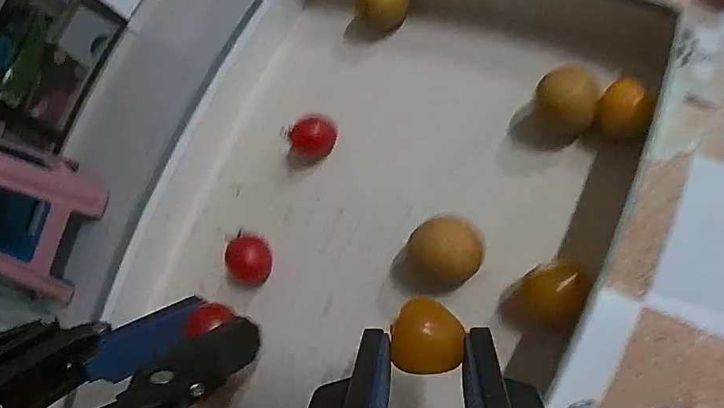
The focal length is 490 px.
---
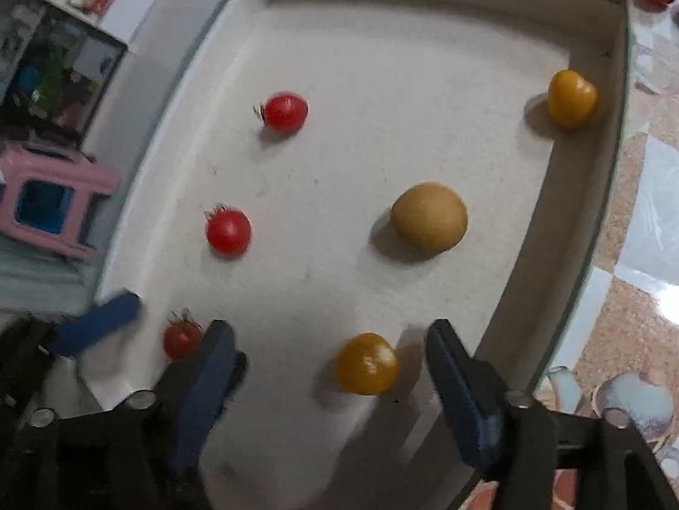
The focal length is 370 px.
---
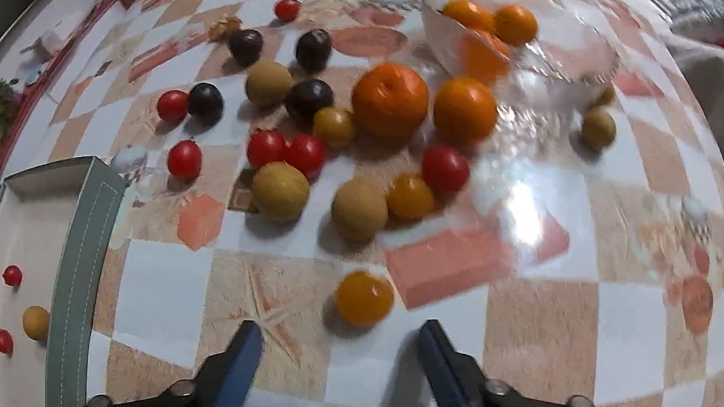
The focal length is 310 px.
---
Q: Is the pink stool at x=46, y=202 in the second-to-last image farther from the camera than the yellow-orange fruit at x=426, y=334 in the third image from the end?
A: yes
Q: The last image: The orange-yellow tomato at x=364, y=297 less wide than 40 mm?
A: yes
